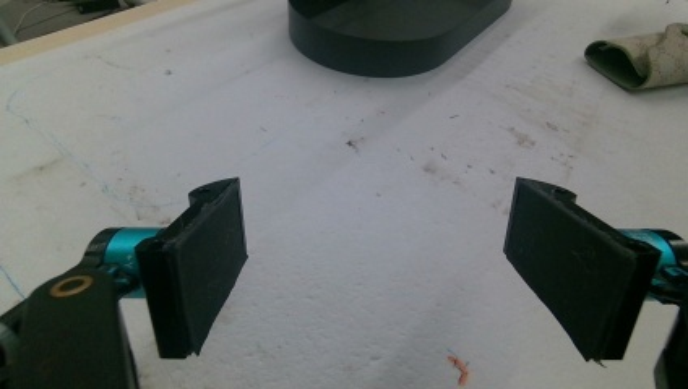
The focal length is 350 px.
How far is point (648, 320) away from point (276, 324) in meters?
0.167

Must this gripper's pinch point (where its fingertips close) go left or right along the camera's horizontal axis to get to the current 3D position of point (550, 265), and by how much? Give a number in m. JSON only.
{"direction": "right", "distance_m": 0.041}

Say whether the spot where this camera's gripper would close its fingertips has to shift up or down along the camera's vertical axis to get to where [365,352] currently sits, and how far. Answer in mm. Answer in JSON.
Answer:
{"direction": "down", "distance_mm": 57}

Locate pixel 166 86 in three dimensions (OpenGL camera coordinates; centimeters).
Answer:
(-13.0, 7.9, -25.6)

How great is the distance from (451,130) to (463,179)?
0.046 m

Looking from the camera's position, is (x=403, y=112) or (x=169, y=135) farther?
(x=403, y=112)

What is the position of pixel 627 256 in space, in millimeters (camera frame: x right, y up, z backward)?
(53, -12, -65)

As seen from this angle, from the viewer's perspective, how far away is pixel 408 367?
14.0 centimetres

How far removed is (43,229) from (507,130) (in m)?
0.279

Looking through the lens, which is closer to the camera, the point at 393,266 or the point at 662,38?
the point at 393,266

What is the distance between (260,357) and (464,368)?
82 millimetres

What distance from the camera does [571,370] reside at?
0.469 ft

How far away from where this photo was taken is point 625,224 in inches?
7.67

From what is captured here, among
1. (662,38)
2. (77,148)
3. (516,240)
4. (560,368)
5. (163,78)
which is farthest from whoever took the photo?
(662,38)

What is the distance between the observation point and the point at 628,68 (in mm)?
303

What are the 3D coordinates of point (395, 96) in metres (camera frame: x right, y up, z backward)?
(0.038, 0.074, -0.264)

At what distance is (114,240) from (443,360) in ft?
0.413

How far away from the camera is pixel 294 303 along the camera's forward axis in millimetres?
155

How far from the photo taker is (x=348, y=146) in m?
0.224

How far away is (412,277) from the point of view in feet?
0.545

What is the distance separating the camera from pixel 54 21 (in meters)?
1.617

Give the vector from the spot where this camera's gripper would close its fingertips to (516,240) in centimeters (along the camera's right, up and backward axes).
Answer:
(4.0, -0.6, 1.3)

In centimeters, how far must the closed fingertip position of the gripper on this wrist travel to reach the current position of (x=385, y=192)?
8.9

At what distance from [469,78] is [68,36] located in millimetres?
338

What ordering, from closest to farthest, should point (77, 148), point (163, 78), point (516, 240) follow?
point (516, 240) < point (77, 148) < point (163, 78)

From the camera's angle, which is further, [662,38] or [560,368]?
[662,38]

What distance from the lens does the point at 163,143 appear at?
21.6 centimetres
